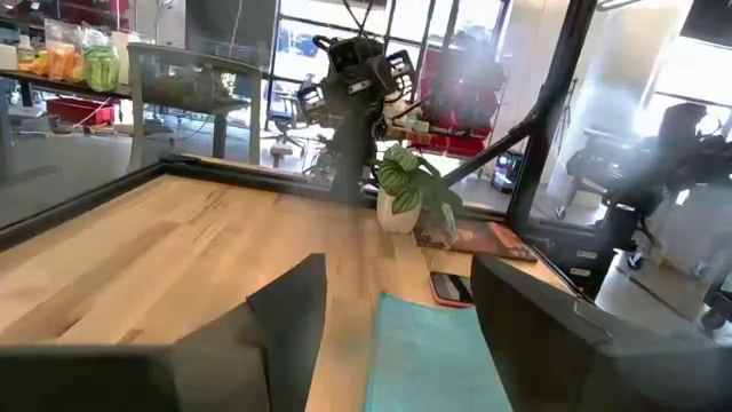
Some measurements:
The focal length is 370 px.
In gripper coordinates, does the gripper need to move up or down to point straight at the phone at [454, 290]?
Move down.
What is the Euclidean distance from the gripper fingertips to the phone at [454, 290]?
About 378 millimeters from the phone at [454, 290].
